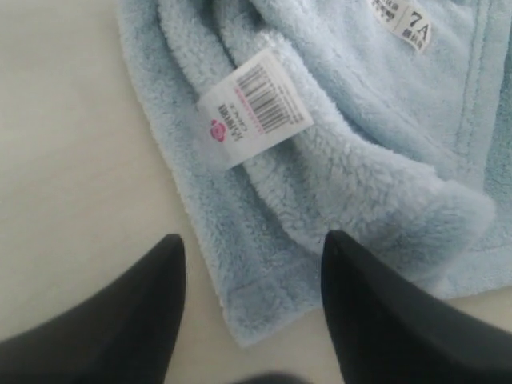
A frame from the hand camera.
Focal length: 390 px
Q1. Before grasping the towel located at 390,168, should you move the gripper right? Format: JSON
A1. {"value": true}

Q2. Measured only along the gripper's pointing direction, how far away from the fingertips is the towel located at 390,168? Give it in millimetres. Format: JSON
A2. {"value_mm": 19}

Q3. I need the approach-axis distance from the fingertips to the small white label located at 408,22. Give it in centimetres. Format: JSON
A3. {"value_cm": 11.9}

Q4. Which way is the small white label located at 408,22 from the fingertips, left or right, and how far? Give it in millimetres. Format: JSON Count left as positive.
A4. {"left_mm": -78}

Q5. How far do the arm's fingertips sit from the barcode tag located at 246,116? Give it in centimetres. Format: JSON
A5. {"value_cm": 6.1}

